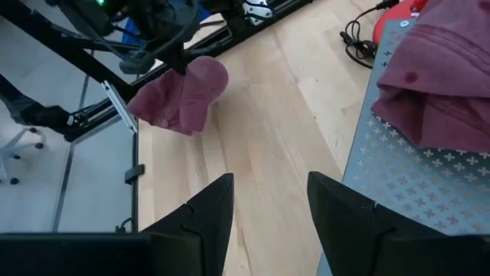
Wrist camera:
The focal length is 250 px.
(1) How far to go forward till I'm level with the maroon cloth at (171, 102)? Measure in cm.
Solution: 40.4cm.
(2) Which way is the maroon cloth at (171, 102) from the fingertips, left or right, and how far? Measure in cm.
Solution: About 16.6cm to the left.
